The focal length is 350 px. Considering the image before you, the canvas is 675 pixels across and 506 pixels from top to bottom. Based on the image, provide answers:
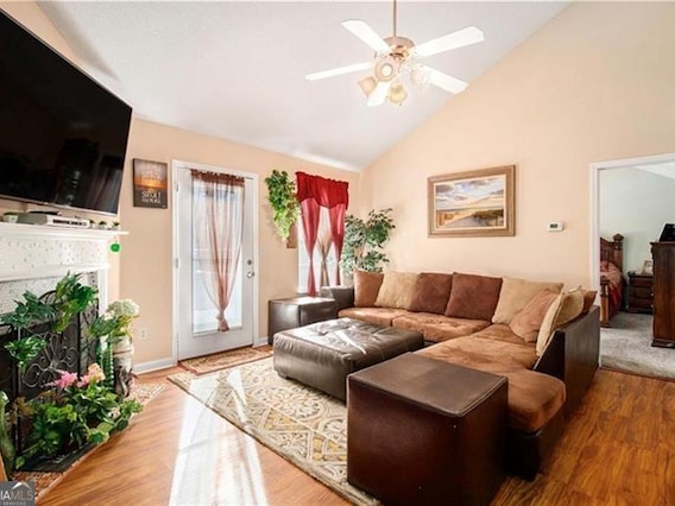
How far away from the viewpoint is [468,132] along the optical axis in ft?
14.2

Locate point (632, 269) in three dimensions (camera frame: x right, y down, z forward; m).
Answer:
(5.26, 0.29, 6.18)

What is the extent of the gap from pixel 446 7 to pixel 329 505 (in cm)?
376

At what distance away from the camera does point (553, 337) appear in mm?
2253

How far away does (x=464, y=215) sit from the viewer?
4.40 metres

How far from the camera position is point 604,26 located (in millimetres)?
3362

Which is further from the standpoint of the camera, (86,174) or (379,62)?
(86,174)

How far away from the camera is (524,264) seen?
394cm

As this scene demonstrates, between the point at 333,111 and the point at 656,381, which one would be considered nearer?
the point at 656,381

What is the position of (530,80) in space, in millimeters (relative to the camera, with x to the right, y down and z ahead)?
(2122, -1899, 3825)

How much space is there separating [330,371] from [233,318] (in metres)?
1.85

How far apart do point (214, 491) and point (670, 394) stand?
3477mm

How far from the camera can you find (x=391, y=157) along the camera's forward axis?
5.16 m

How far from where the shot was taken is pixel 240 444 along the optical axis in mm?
2157

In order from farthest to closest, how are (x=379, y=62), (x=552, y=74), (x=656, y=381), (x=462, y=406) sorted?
(x=552, y=74), (x=656, y=381), (x=379, y=62), (x=462, y=406)

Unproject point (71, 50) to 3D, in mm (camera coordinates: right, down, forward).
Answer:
(-1944, -1484, 2587)

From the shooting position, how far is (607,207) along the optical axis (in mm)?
6455

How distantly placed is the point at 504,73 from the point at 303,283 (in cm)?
354

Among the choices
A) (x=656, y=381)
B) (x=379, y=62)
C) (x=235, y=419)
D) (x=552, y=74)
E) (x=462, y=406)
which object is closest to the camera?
(x=462, y=406)

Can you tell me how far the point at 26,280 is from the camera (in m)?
2.20

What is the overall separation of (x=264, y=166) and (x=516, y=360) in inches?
135

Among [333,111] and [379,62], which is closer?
[379,62]

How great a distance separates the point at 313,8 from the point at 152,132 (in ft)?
6.31
